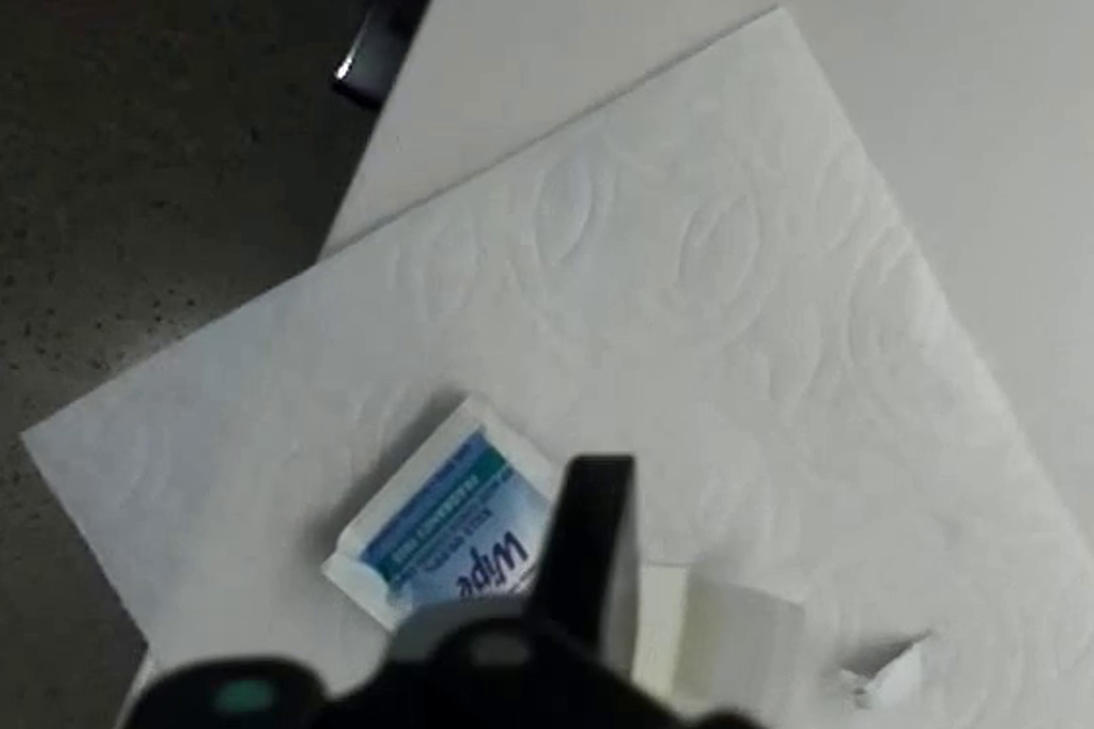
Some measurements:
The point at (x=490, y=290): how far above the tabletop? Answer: 0.0 inches
